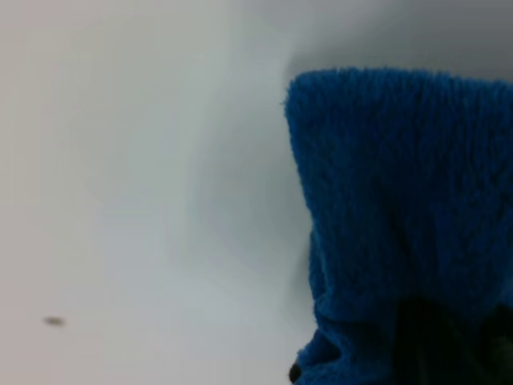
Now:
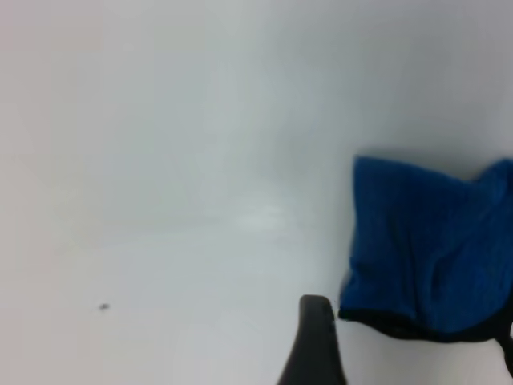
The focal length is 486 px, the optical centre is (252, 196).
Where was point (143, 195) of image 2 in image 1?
[149, 115]
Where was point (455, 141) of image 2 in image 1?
out of view
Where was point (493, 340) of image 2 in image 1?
out of view
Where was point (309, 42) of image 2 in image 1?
out of view
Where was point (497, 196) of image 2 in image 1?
out of view
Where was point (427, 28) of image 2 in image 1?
out of view
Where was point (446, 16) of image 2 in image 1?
out of view
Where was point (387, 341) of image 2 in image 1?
out of view
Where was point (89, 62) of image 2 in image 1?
out of view
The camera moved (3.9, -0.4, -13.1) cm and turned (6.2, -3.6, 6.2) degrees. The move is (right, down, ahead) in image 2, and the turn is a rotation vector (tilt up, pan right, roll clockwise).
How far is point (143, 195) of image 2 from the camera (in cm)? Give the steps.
Match in image 1: (149, 115)
Lens distortion: small
With the camera's turn undone = (149, 115) rotated by (-6.2, 3.6, -6.2) degrees = (176, 178)
Disparity in x = 176 − 143 = 33 px
Pixels from centre = 176 − 252 = -76 px
Depth = (focal length × move right − pixels from centre × move ahead) ÷ disparity = (486 × 3.9 − (-76) × (-13.1)) ÷ 33 = (1895.4 − 995.6) ÷ 33 = 899.8 ÷ 33 = 27.3 cm
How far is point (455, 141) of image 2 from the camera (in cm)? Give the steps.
Match in image 1: out of view, so can't triangulate
Estimated depth ≈ 25.7 cm
